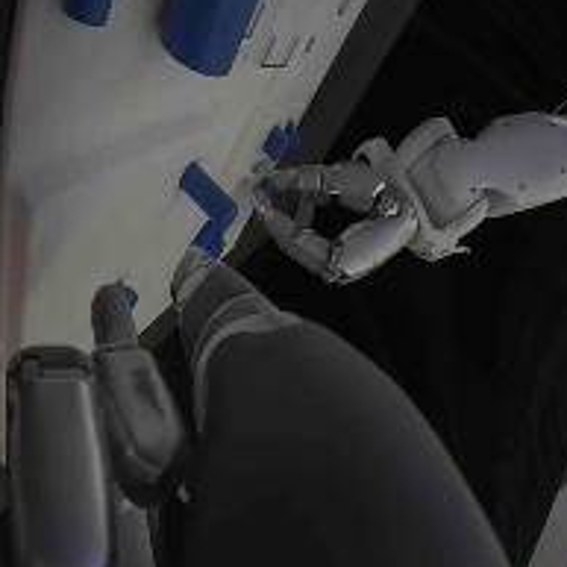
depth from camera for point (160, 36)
0.144 metres

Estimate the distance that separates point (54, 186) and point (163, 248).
0.152 metres

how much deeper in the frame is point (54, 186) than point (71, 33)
0.023 metres

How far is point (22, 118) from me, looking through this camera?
0.107 metres

